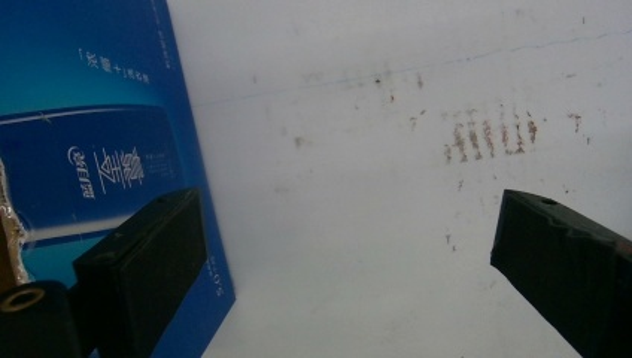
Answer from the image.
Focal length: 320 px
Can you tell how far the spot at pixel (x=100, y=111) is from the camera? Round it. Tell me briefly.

It's roughly 6 in from the lens.

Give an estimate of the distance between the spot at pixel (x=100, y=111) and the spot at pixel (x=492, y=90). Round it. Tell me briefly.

It comes to 10 in.

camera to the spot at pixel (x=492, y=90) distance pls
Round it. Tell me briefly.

It's 10 in away.

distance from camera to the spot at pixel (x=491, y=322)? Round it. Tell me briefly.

Approximately 11 in.

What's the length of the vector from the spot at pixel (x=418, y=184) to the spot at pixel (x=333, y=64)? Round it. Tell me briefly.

They're about 4 in apart.

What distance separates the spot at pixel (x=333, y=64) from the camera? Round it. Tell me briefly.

10 in from the camera.

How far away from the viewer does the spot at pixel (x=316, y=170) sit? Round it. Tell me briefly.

It's roughly 10 in from the lens.

